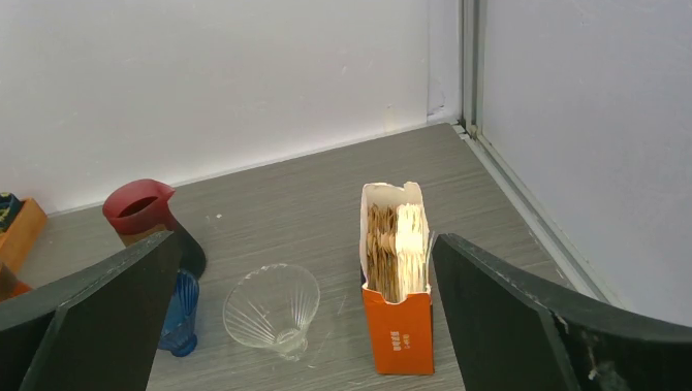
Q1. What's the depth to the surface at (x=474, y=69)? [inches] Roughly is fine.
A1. 28 in

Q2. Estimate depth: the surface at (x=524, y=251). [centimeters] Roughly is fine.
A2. 53 cm

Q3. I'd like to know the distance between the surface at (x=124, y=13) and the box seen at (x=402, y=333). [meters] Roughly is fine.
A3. 0.56 m

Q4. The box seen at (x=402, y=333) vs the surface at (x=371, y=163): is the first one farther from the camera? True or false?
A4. False

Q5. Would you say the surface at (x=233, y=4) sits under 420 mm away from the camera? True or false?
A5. False

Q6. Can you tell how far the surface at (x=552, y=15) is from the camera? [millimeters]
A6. 505 mm

